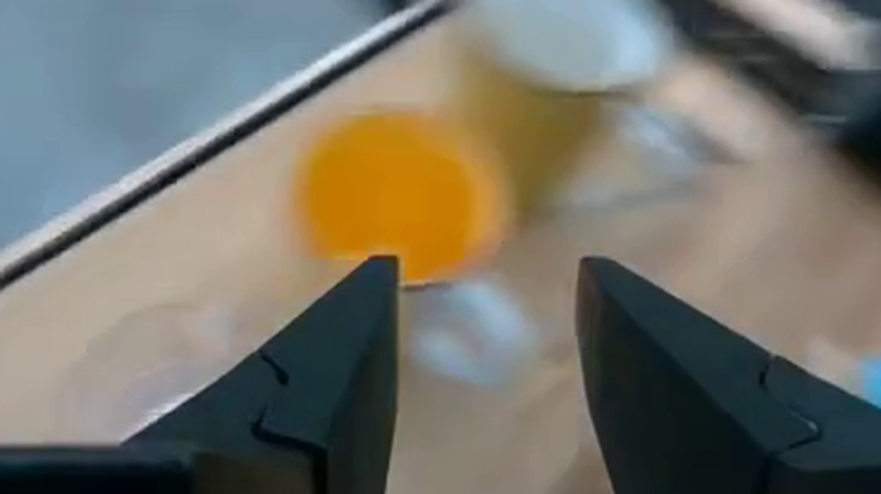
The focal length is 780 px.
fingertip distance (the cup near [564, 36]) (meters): 0.285
